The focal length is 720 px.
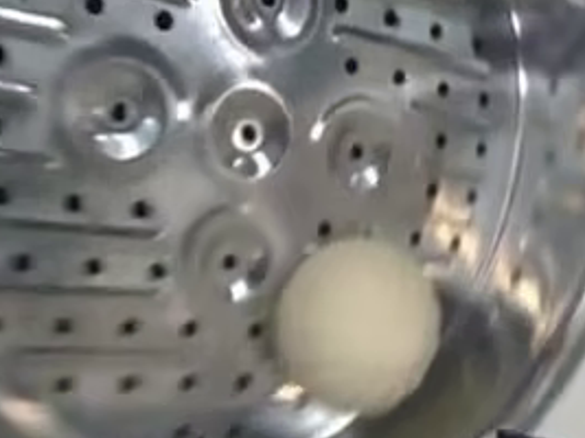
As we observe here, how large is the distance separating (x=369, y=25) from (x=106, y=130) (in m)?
0.118

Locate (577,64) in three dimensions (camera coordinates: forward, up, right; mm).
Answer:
(313, 66, 123)

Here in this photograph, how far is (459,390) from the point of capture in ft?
0.983

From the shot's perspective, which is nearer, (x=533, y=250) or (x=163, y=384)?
(x=163, y=384)

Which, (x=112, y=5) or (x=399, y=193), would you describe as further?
(x=399, y=193)

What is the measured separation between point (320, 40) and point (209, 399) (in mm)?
155

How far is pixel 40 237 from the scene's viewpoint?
0.261 metres

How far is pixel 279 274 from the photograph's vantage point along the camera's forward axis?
305 mm

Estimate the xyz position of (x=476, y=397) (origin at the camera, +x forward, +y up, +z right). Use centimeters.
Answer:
(29.1, -7.4, 7.6)

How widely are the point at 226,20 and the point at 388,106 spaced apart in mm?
80

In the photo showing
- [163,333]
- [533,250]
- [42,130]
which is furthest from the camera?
[533,250]

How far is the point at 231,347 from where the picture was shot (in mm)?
300

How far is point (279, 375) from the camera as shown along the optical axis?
0.312 meters

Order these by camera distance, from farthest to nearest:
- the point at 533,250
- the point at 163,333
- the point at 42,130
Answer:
the point at 533,250, the point at 163,333, the point at 42,130

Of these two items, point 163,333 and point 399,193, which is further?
point 399,193

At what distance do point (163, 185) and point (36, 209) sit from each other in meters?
0.046

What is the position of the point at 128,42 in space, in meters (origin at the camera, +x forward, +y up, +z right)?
(0.264, 0.062, -0.058)

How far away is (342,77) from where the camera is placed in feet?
1.002

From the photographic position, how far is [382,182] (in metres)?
0.322

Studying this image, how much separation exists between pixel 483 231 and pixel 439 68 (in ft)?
0.255

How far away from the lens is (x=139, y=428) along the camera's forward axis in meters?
0.289

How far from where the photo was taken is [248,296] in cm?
30.0

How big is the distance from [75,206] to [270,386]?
113mm
